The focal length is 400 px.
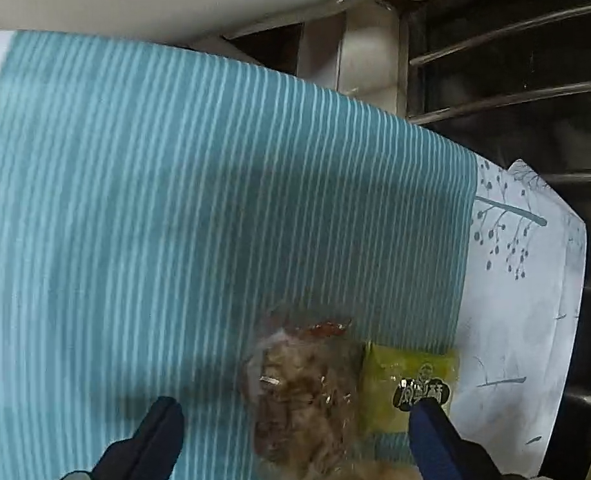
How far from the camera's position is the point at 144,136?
5.01 inches

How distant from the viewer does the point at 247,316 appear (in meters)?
0.144

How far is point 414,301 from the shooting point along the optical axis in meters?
0.185

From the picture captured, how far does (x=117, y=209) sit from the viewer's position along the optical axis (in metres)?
0.123

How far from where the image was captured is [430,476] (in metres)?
0.085

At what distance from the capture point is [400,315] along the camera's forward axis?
181mm

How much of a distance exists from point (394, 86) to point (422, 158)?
0.528 m

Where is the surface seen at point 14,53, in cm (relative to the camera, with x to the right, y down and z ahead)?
(-9.6, -7.0, 10.3)

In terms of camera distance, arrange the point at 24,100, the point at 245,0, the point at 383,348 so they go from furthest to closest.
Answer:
1. the point at 245,0
2. the point at 383,348
3. the point at 24,100

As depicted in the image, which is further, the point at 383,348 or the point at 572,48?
the point at 572,48

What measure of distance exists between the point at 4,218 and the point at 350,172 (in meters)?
0.134

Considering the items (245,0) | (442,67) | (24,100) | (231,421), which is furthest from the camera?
(442,67)

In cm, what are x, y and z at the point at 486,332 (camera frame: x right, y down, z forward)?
(11.6, 5.2, 21.6)

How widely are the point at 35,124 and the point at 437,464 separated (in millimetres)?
157

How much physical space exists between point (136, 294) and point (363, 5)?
690mm

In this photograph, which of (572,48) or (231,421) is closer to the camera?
(231,421)

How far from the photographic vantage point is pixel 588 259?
1.119 feet

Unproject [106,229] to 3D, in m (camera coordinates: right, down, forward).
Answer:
(-0.062, -0.005, 0.121)

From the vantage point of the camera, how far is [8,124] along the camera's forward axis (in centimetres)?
10.4

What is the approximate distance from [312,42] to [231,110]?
0.622 m

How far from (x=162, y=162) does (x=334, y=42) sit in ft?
1.930

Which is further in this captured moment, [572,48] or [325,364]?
[572,48]

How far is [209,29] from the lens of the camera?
0.360 meters
